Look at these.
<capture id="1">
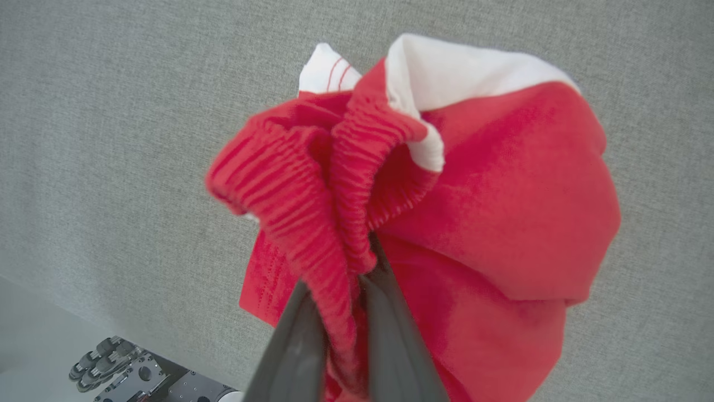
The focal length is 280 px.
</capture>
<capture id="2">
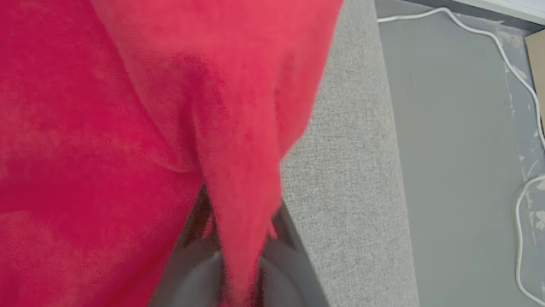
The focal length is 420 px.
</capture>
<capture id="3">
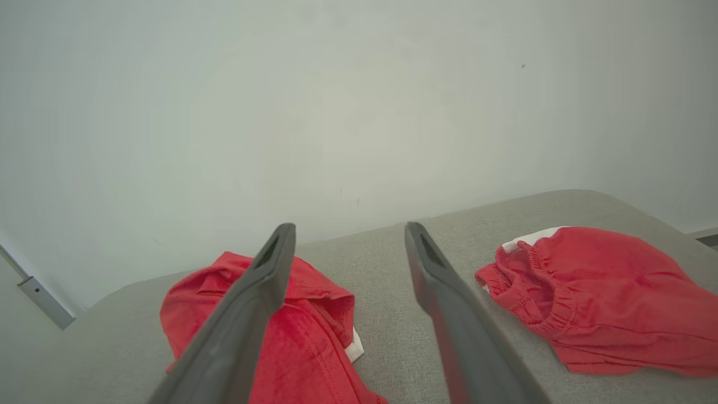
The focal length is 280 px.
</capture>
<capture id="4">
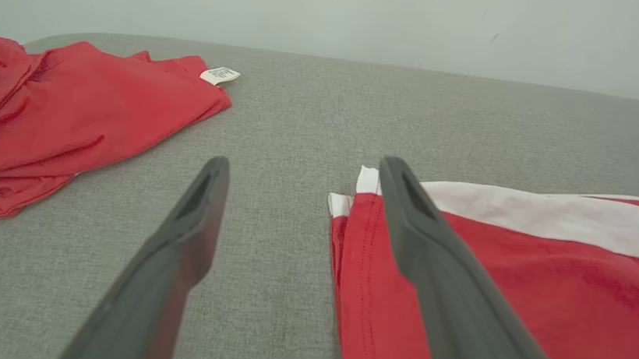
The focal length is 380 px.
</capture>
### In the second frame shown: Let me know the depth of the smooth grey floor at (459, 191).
About 0.850 m.

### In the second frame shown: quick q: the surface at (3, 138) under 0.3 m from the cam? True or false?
True.

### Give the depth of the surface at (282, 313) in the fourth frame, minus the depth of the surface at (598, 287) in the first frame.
0.075 m.

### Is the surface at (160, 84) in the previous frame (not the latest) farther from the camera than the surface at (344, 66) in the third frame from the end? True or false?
True.

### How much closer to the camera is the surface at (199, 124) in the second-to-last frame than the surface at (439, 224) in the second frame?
0.224 m.

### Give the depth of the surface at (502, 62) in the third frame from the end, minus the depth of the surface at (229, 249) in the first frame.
0.804 m.

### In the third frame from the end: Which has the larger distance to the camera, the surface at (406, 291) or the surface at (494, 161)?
The surface at (494, 161).

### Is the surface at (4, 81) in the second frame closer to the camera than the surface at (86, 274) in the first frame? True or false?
True.

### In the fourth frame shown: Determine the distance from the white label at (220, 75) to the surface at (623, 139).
About 0.410 m.

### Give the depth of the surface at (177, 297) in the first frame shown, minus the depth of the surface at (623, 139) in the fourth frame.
-0.219 m.

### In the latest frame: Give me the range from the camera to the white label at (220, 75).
About 0.339 m.

